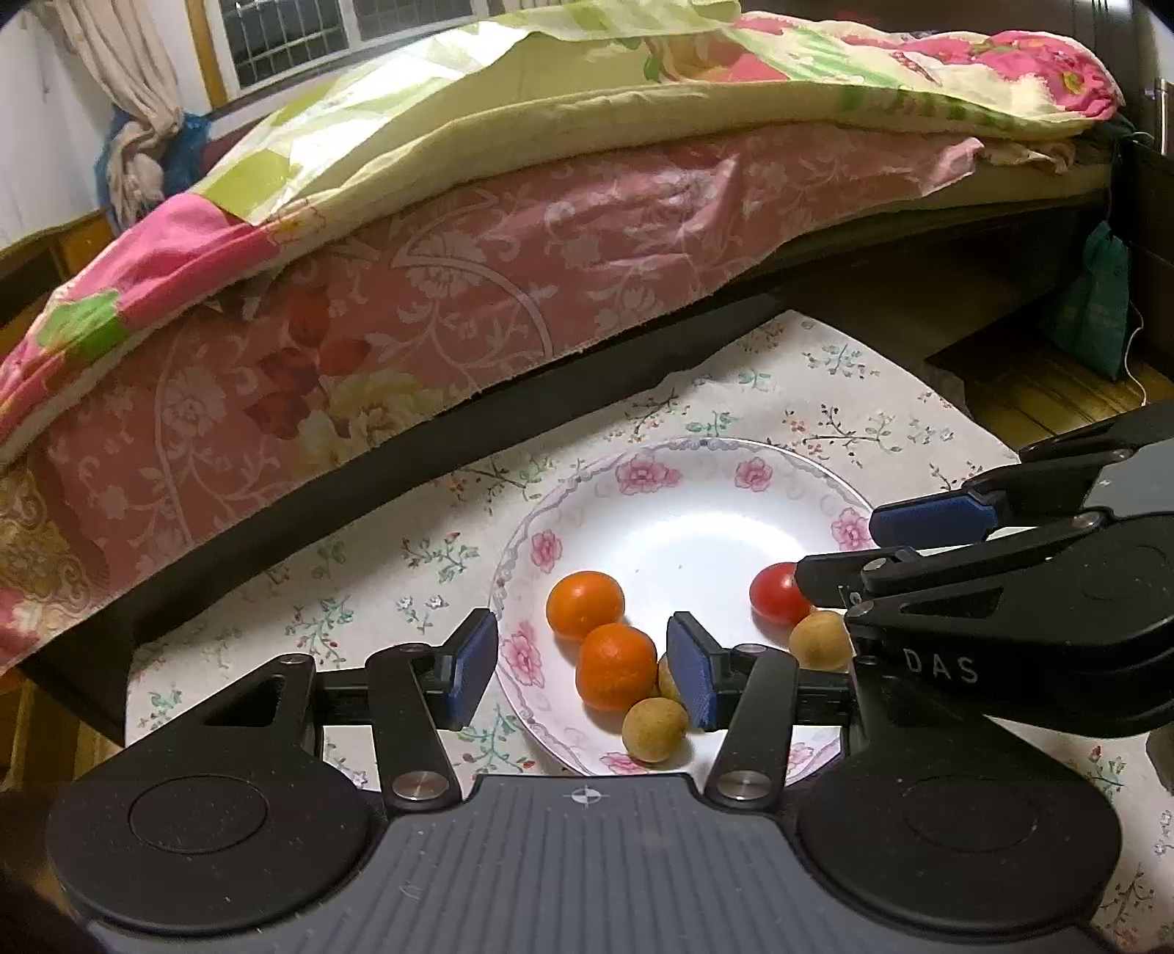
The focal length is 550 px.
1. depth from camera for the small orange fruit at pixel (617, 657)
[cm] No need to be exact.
20
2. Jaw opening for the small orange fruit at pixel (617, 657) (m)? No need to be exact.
0.03
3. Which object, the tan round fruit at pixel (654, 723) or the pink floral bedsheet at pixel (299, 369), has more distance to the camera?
pink floral bedsheet
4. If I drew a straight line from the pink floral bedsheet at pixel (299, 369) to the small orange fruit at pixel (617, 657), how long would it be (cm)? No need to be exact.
22
